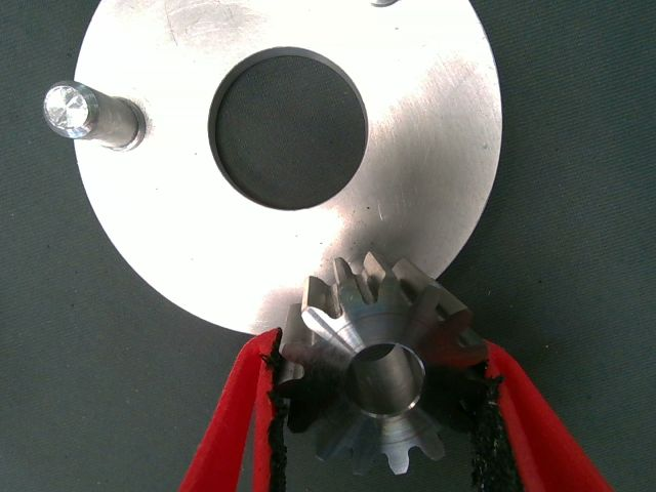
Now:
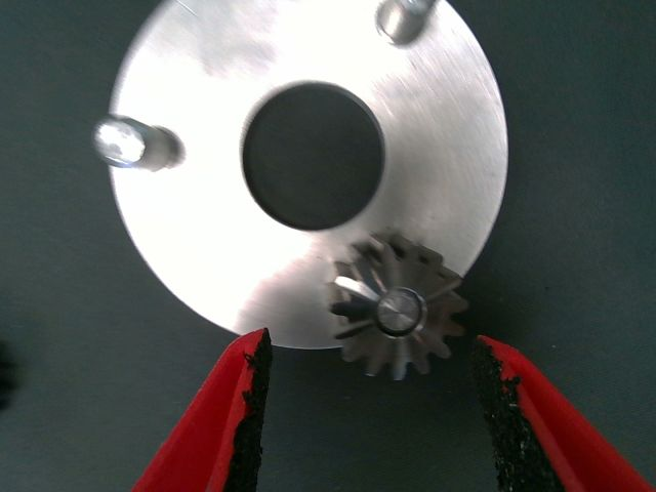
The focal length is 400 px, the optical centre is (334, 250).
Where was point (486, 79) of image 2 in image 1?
[477, 45]
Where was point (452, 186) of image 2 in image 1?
[440, 162]
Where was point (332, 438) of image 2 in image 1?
[312, 433]
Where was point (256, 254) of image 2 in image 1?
[228, 236]
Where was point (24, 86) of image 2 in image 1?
out of view
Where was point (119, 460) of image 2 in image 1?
[86, 454]
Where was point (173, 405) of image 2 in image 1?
[143, 396]
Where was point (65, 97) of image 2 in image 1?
[20, 65]
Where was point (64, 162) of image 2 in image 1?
[21, 136]
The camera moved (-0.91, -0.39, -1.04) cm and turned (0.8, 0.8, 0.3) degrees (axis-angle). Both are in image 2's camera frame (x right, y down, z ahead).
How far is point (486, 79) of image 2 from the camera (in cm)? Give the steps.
Same point in image 1: (477, 45)
Lens distortion: small
With the camera's turn undone = (477, 45) rotated by (-0.8, -0.8, -0.3) degrees = (469, 52)
Parallax in y = 52 − 79 = -27 px
Pixels from centre = 52 − 250 = -198 px
Depth = (focal length × move down − pixels from centre × move ahead) / parallax = (400 × (-0.39) − (-198) × (-1.04)) / (-27) = (-156 − 205.92) / (-27) = -361.92 / (-27) = 13.4 cm
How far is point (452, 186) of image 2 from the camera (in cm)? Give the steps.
Same point in image 1: (440, 162)
Lens distortion: small
With the camera's turn undone = (440, 162) rotated by (-0.8, -0.8, -0.3) degrees = (433, 168)
Parallax in x = 433 − 452 = -19 px
Pixels from centre = 433 − 334 = 99 px
Depth = (focal length × move right − pixels from centre × move ahead) / parallax = (400 × (-0.91) − 99 × (-1.04)) / (-19) = (-364 − (-102.96)) / (-19) = -261.04 / (-19) = 13.7 cm
